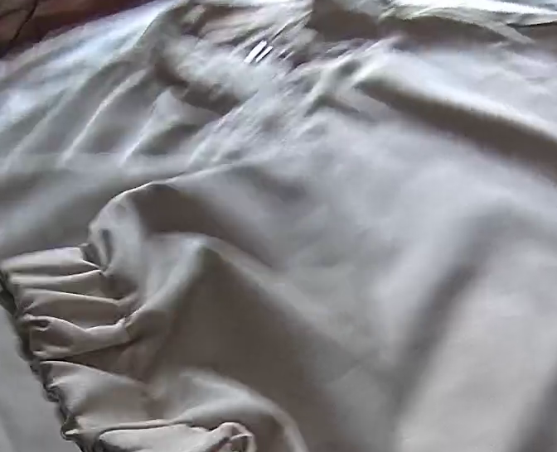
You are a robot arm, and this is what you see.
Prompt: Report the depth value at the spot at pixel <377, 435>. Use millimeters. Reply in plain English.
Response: It's 149 millimetres away.

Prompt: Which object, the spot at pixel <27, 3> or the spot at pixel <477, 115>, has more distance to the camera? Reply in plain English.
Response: The spot at pixel <27, 3> is further.

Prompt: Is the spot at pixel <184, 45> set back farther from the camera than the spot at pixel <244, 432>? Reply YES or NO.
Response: YES

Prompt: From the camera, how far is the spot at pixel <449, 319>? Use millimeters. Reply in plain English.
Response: Its depth is about 179 millimetres.

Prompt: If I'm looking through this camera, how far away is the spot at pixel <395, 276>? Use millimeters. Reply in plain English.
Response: The spot at pixel <395, 276> sits about 198 millimetres away.

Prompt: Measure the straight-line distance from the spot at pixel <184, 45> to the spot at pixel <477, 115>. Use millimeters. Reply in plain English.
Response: I'd say 211 millimetres.

